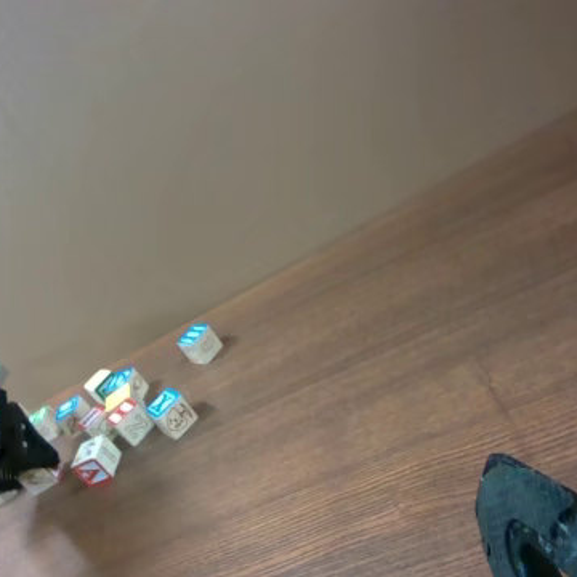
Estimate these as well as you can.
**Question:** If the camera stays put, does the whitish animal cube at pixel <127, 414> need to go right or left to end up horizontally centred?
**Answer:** right

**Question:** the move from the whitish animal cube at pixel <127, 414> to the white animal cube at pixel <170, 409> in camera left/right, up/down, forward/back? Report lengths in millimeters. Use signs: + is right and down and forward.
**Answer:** (+44, -12, -30)

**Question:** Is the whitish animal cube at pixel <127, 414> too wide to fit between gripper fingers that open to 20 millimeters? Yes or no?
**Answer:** yes

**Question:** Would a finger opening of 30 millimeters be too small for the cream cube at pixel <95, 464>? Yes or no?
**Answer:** yes

